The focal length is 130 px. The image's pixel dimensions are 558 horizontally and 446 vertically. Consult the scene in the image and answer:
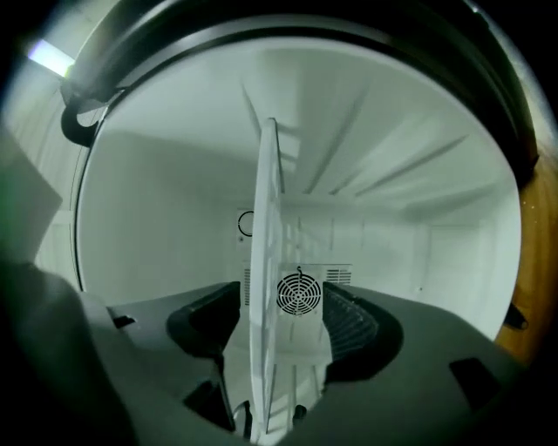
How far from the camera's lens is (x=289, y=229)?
230 millimetres

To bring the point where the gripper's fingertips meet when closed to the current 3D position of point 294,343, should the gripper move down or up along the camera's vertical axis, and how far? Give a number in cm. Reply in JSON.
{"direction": "down", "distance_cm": 20.3}

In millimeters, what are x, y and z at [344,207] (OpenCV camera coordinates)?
(122, -25, 223)

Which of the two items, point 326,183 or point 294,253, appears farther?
point 294,253

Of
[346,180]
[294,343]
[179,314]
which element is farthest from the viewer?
[294,343]

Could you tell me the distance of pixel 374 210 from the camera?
0.728 feet

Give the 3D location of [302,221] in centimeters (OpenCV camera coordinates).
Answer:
(4.3, 0.0, 22.9)

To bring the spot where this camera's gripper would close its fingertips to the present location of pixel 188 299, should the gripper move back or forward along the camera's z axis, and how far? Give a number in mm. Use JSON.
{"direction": "back", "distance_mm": 54}

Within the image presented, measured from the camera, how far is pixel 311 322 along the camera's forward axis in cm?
21.7

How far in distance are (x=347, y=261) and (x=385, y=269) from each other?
0.097m

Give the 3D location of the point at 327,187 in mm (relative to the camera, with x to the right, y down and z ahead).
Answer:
(71, -48, 178)

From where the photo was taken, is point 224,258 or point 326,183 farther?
point 224,258

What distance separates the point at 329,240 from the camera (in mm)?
225

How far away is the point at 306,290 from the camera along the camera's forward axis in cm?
21.6

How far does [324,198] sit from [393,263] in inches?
8.19

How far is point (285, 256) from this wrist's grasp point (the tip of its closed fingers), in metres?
0.124

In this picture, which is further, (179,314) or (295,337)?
(295,337)

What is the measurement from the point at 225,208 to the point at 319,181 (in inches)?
6.75

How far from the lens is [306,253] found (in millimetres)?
226

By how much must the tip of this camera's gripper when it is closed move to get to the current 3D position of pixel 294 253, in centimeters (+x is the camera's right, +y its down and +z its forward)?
(3.6, 0.4, 12.1)

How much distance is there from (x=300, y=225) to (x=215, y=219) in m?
0.155

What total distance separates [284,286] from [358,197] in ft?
0.649

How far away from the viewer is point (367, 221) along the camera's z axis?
0.733 feet

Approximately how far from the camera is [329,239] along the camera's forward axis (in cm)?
22.5

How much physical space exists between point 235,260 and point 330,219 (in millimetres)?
189

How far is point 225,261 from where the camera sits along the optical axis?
0.772ft

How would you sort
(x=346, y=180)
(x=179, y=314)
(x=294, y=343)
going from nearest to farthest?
(x=179, y=314)
(x=346, y=180)
(x=294, y=343)
